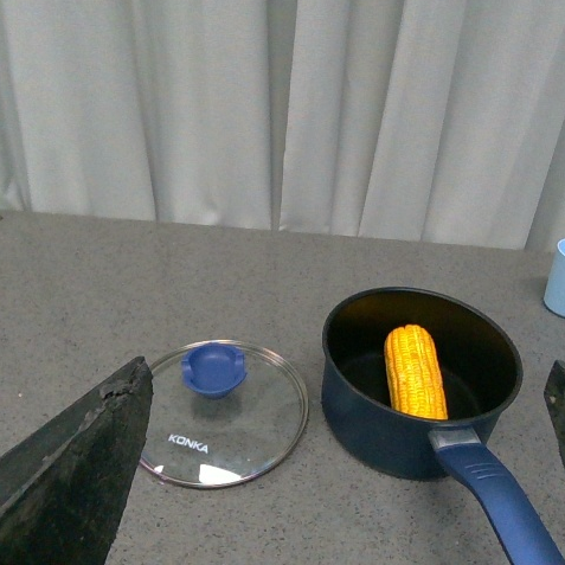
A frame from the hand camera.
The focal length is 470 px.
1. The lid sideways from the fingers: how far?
Roughly 7.0cm left.
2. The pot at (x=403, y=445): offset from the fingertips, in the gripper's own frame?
Move 6.7cm right, 21.5cm down and 17.1cm forward.
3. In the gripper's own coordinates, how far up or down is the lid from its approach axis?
Offset is 25.0cm down.
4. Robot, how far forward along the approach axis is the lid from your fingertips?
About 23.6cm along the axis.
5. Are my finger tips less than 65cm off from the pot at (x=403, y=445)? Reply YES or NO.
YES
